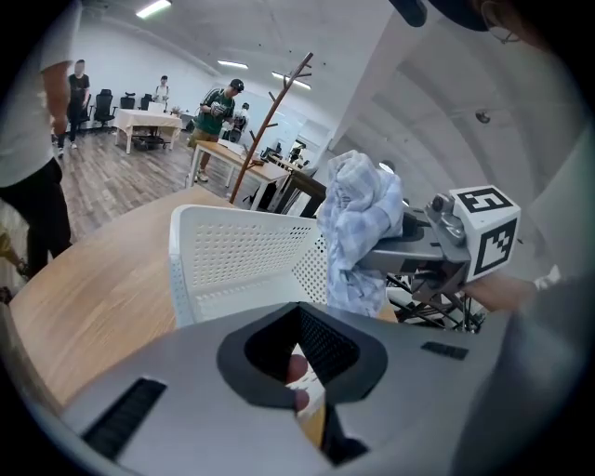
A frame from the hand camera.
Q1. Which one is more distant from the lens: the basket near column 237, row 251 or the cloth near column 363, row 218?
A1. basket

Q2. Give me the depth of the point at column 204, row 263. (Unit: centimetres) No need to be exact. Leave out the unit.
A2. 24

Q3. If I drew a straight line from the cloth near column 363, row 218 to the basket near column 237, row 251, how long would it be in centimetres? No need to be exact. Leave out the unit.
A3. 25

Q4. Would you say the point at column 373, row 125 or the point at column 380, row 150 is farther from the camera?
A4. point at column 380, row 150

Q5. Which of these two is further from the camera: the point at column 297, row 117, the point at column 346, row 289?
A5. point at column 297, row 117

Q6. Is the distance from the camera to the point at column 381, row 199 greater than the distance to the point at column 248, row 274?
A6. No

